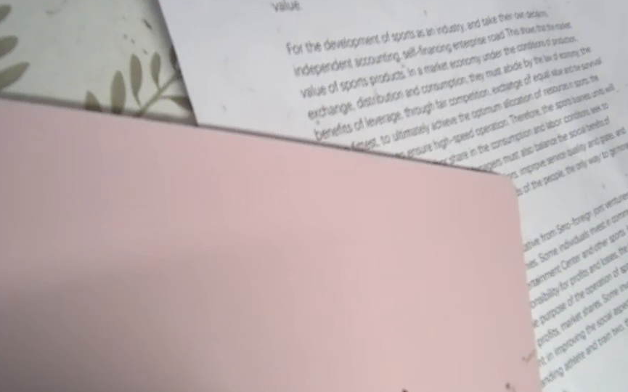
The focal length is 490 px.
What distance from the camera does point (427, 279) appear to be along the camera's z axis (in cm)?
13.8

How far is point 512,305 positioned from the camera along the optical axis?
15.4 centimetres

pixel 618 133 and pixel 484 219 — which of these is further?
pixel 618 133

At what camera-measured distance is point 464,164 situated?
161mm

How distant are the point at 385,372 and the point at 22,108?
0.324 ft

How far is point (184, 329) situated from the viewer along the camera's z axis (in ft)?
0.321

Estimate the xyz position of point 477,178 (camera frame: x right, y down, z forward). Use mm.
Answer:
(50, -4, 163)

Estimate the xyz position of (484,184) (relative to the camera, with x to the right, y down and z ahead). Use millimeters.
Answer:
(53, -2, 164)

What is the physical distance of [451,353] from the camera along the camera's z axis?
0.134 metres

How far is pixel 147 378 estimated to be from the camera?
91 mm

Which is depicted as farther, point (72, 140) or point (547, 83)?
point (547, 83)

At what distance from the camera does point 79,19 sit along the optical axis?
109 mm

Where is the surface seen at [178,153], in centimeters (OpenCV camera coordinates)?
(-3.1, -0.8, 11.0)

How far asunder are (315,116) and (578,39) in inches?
5.59

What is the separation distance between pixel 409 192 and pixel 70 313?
95 millimetres

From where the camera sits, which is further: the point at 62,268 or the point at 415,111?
the point at 415,111

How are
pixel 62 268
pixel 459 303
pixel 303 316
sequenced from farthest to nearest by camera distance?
pixel 459 303
pixel 303 316
pixel 62 268

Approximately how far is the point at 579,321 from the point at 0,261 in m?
0.171

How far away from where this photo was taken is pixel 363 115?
144 millimetres

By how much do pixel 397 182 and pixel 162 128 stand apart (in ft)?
0.218

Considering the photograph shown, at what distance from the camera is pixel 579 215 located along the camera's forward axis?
186 mm

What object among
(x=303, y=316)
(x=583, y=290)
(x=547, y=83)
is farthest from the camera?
(x=547, y=83)

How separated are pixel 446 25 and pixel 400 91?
36 mm
